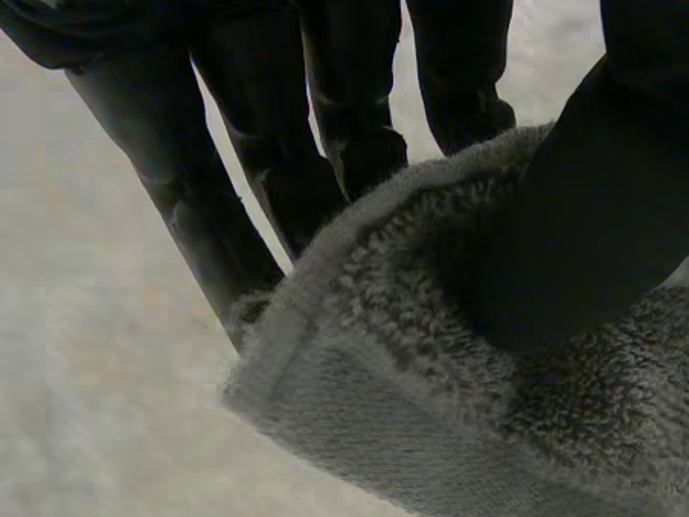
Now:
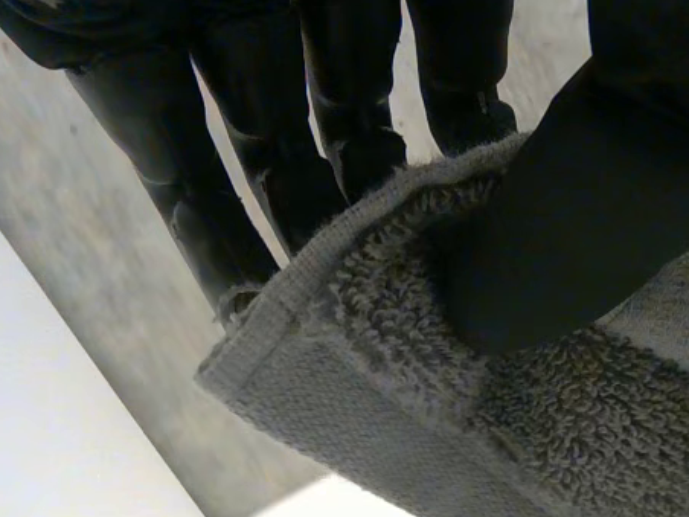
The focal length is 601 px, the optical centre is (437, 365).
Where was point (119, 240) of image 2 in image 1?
[43, 439]
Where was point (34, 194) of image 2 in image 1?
out of view
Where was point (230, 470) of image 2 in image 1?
out of view
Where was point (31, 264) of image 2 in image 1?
out of view
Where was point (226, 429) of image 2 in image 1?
out of view
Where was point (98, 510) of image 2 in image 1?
out of view
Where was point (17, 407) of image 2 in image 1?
out of view
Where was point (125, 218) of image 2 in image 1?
[53, 419]
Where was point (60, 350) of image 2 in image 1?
out of view
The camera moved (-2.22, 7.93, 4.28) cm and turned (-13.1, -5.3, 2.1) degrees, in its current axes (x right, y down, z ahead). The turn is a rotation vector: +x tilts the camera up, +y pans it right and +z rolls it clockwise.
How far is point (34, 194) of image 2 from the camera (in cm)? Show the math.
In image 1: out of view, so can't triangulate
Depth by eye ≈ 62.9 cm
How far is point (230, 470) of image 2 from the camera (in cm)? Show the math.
In image 1: out of view, so can't triangulate
Depth by eye ≈ 72.6 cm
